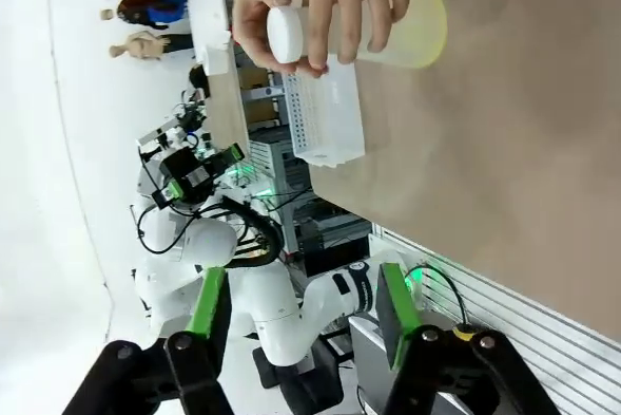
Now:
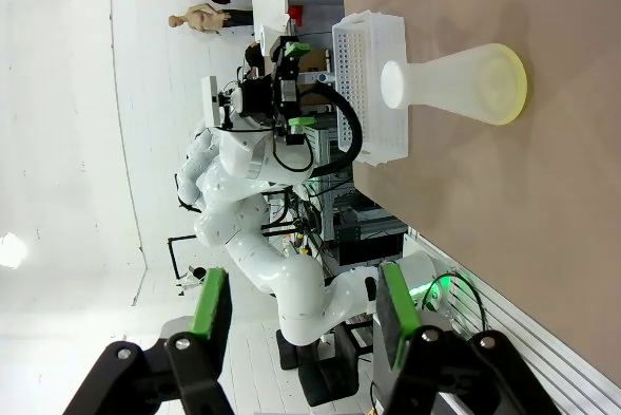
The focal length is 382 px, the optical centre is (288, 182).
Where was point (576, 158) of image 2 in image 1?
[534, 130]
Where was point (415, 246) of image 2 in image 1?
[382, 244]
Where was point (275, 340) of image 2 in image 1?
[253, 360]
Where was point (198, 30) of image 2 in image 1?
[139, 58]
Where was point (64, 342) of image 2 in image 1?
[43, 388]
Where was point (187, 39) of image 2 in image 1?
[128, 68]
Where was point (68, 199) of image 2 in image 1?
[26, 242]
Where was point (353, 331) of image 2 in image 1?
[329, 340]
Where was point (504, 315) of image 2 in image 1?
[482, 298]
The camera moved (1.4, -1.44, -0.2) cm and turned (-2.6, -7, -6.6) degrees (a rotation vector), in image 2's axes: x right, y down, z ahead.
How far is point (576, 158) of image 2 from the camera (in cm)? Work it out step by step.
In image 1: (534, 130)
Lens distortion: too large to triangulate
Estimated depth ≈ 32.7 cm
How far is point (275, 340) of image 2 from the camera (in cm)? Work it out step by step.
In image 1: (253, 360)
Lens distortion: too large to triangulate
Estimated depth ≈ 351.4 cm
